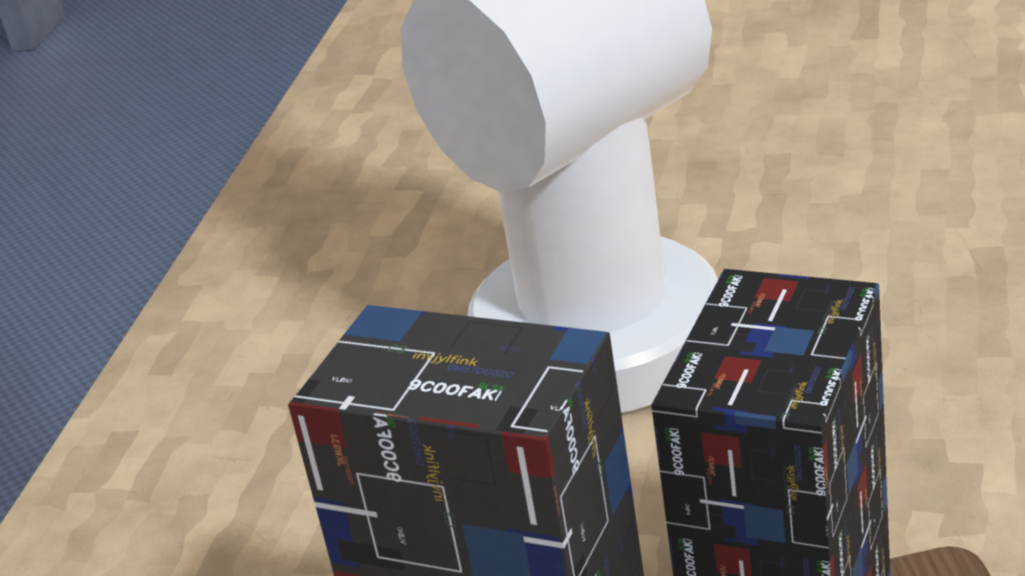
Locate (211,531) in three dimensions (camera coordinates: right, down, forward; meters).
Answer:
(-0.152, 0.123, 0.877)

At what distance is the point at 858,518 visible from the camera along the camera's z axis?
0.69 metres

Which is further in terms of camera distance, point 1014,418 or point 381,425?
point 1014,418

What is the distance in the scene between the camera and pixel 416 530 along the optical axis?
0.64 meters

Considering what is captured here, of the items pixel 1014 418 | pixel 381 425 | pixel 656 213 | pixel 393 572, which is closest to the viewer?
pixel 381 425

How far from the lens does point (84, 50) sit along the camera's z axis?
3.19m

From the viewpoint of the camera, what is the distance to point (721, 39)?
1.27m

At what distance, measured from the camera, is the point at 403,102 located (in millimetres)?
1256

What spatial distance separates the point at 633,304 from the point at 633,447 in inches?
3.03

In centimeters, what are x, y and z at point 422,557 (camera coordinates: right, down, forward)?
(-3.3, 10.0, 64.5)

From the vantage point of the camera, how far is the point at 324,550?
852 millimetres

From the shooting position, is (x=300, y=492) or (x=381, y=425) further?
(x=300, y=492)

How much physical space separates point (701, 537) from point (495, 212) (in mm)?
462

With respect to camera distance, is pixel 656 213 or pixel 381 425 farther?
pixel 656 213

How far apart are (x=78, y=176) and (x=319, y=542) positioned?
2.02 m

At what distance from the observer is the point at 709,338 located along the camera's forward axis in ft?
2.21

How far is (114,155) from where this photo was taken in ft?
9.22

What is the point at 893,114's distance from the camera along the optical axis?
1.14 m

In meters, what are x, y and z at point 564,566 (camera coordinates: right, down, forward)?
(0.019, 0.099, 0.617)

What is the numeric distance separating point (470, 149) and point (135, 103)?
7.243 ft

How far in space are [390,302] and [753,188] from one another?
0.24m

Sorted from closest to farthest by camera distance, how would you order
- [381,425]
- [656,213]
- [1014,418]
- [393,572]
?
[381,425]
[393,572]
[1014,418]
[656,213]

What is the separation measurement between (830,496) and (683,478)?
5.5cm
